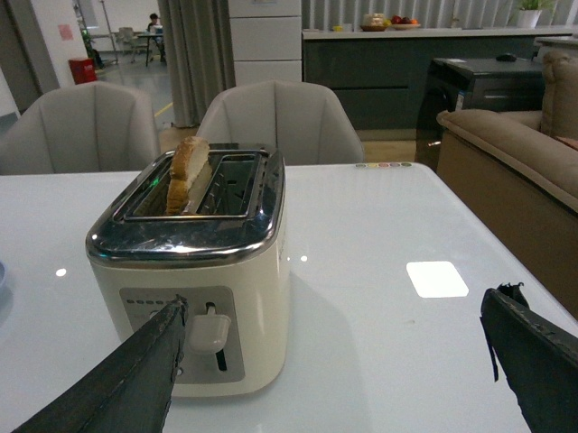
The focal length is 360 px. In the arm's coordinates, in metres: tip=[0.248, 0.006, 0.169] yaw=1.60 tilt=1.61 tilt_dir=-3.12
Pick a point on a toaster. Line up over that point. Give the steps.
Toaster: pixel (194, 271)
Where the gripper would land: below the image
Offset right in the image ~ -0.076 m
Offset up in the image ~ 0.126 m
Image right, in the arm's axes = (cos(yaw), sin(yaw)) = (cos(1.60), sin(1.60)) = (-0.029, 1.000)
Image up, in the arm's axes = (-sin(yaw), cos(yaw)) = (-1.000, -0.029)
Move = offset right * image right + offset up * image up = -0.076 * (-0.029, 1.000) + 0.126 * (-1.000, -0.029) = (-0.124, -0.080) m
New position = tip + move = (0.248, 0.006) + (-0.124, -0.080) = (0.124, -0.074) m
Length of the move = sqrt((-0.124)**2 + (-0.080)**2) = 0.148 m
Lined up already (within 0.02 m)? 0.148 >= 0.02, so no
